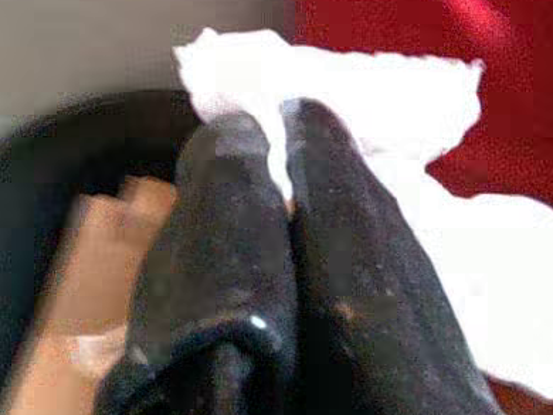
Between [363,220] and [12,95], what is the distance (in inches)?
14.52

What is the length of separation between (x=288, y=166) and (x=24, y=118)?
369 mm

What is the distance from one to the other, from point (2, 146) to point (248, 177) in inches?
15.18

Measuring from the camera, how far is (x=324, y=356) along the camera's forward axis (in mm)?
58

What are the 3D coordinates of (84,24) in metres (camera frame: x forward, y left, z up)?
(0.357, 0.124, 0.118)

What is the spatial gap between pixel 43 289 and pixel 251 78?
1.340 ft

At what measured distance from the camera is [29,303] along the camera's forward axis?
0.44 metres

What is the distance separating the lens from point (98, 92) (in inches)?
15.93

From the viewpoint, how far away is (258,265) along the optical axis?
5.7cm

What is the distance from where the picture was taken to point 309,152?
7.3 cm

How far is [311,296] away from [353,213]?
1.0cm

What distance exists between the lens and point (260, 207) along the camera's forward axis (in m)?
0.06

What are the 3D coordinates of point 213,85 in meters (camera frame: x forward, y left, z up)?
(0.094, 0.011, 0.020)

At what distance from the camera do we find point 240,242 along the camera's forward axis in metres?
0.06

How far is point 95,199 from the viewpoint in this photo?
0.45 metres

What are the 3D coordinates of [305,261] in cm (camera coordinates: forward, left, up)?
(6.1, -0.3, -0.6)

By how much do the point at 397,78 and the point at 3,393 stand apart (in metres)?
0.40

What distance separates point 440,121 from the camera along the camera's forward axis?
0.360ft
